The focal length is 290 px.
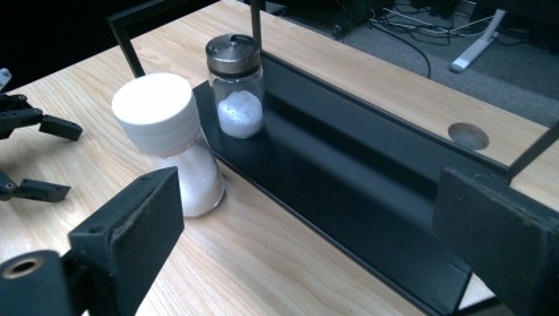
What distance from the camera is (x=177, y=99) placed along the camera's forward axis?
0.662ft

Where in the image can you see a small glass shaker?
(236, 84)

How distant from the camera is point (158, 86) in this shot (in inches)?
8.33

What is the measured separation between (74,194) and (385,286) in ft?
1.08

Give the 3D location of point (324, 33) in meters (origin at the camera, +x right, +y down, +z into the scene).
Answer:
(0.299, -0.816, 1.869)

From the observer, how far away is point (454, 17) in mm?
2006

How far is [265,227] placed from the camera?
28.7 cm

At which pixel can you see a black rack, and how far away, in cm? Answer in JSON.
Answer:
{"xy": [342, 191], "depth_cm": 30.6}

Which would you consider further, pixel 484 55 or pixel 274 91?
pixel 484 55

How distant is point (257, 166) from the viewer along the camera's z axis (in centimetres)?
32.6

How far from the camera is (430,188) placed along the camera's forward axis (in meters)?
0.31

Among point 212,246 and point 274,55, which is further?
point 274,55

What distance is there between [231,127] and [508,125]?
36.9 centimetres

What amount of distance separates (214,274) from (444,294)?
0.654 ft

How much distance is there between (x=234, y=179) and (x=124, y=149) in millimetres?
147

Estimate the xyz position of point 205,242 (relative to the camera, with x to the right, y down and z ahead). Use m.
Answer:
(-0.071, 0.082, 0.276)

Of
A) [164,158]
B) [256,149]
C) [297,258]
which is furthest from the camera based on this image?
[256,149]

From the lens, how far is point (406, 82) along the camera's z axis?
0.45m

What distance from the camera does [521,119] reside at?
15.53 inches
